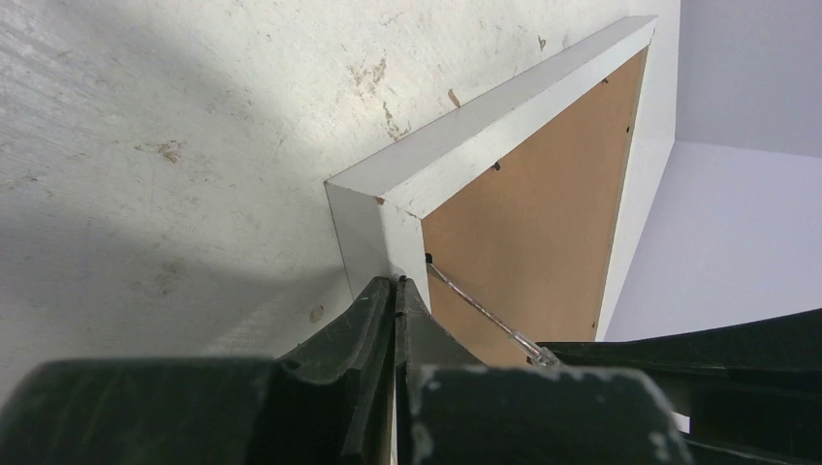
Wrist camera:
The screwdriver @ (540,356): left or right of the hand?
right
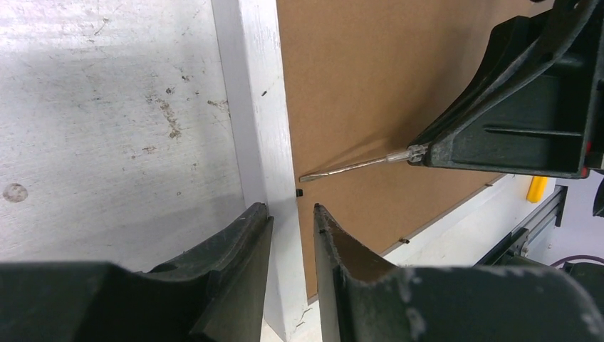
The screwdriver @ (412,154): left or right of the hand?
right
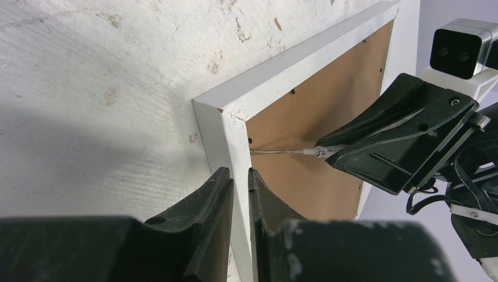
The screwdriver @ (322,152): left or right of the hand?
right
